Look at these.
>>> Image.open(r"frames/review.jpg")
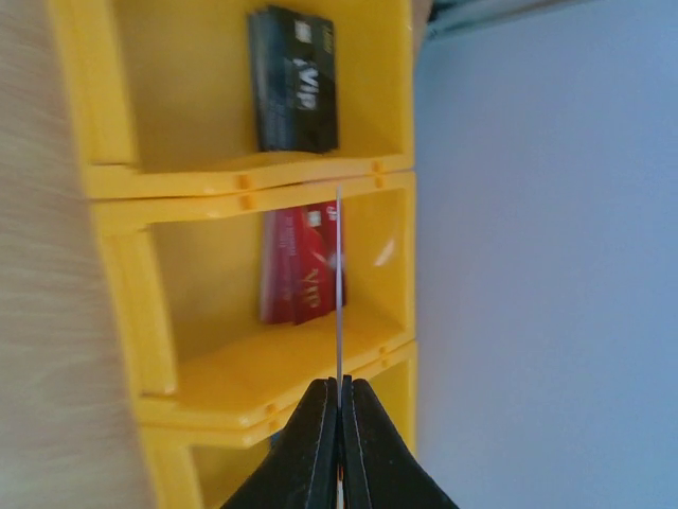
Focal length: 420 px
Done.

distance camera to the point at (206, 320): 272 millimeters
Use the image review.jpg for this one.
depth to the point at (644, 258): 259 millimeters
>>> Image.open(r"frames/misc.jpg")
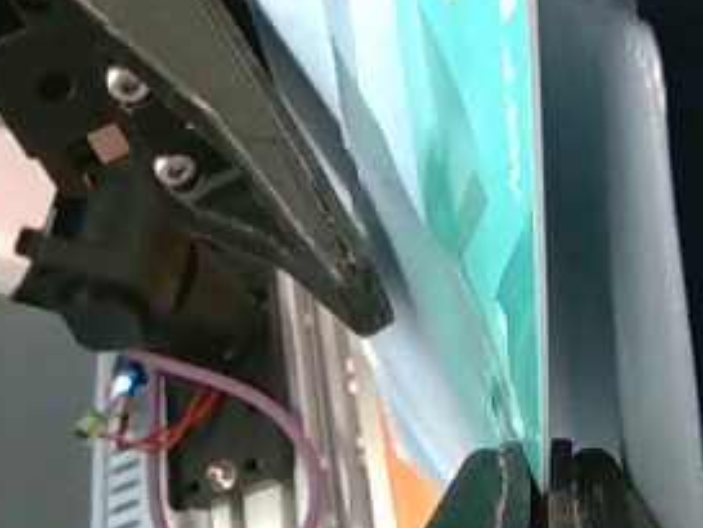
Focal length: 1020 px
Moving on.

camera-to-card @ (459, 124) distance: 101 millimeters
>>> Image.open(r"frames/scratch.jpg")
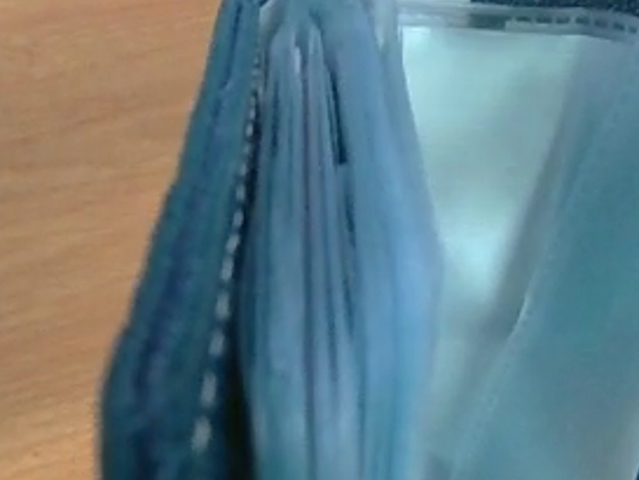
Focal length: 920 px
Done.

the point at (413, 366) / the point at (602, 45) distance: 63 millimeters
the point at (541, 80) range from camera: 110 millimeters
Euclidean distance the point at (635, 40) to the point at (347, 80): 49 millimeters
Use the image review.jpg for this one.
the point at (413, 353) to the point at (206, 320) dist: 146 millimeters
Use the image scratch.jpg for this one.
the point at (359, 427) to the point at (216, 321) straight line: 12 millimeters
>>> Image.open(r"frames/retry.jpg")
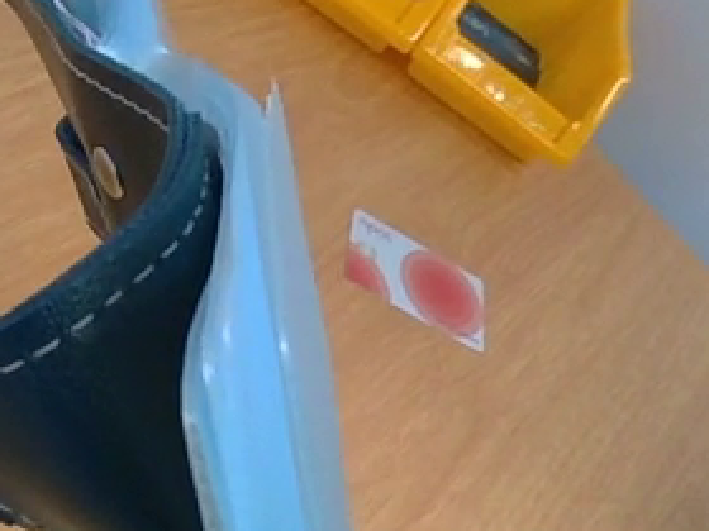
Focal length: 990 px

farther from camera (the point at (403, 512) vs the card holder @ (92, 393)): the point at (403, 512)
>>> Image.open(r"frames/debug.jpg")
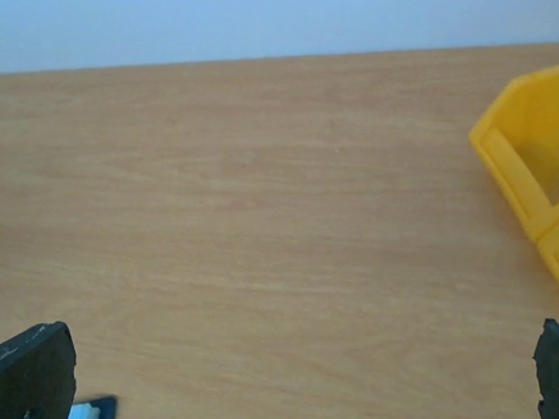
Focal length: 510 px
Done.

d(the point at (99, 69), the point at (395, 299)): 545 millimeters
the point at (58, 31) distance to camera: 681 millimeters
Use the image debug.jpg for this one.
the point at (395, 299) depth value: 406 millimeters
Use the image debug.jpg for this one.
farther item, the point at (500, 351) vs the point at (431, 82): the point at (431, 82)
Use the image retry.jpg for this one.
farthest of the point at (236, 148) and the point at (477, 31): the point at (477, 31)
